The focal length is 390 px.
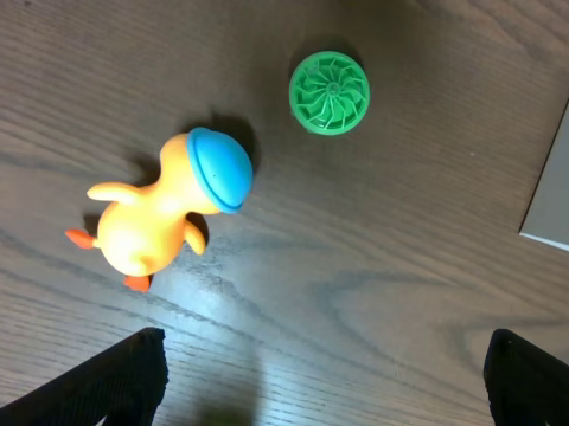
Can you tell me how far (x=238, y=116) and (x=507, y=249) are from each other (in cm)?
22.6

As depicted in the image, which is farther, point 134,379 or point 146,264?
point 146,264

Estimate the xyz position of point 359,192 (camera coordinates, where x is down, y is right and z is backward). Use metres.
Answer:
(-0.015, 0.055, -0.274)

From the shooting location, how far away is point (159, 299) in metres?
0.28

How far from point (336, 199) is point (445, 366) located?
0.16 meters

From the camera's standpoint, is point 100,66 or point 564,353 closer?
point 100,66

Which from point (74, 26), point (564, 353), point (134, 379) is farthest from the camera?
point (564, 353)

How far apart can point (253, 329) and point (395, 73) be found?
20.9 cm

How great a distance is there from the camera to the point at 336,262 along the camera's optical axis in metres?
0.28

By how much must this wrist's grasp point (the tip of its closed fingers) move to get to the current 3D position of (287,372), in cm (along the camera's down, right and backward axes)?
(8.5, -0.5, -19.3)

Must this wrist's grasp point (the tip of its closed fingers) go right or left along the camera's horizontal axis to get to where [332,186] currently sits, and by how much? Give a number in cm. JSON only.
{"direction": "right", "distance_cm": 2.7}

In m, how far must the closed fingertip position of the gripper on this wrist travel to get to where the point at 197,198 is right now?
0.15

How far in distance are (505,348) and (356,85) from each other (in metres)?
0.19

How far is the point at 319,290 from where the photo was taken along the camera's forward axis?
0.923 feet

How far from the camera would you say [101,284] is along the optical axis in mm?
273

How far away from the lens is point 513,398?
76mm

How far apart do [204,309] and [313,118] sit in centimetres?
15.2

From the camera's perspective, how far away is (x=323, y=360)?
0.946 feet

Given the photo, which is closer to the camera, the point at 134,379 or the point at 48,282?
the point at 134,379

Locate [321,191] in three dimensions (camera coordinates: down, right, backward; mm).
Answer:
(-16, 27, -273)

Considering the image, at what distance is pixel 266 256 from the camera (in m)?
0.28

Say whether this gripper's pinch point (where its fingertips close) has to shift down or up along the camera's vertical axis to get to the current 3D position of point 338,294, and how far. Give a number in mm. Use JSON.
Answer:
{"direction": "down", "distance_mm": 26}

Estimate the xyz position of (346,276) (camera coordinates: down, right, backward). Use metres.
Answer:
(0.047, 0.046, -0.281)

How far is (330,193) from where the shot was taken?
27.3cm

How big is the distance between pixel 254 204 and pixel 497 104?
0.19 meters

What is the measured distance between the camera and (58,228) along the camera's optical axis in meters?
0.27

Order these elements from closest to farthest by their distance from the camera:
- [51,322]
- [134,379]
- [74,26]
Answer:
1. [134,379]
2. [74,26]
3. [51,322]
